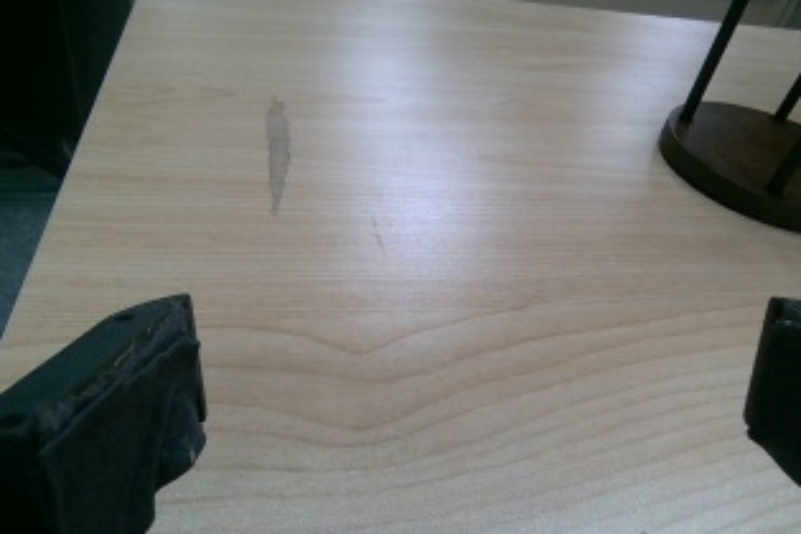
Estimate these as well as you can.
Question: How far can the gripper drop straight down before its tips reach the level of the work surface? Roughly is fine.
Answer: ~4cm

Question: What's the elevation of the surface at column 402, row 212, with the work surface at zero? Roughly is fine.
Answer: ~0cm

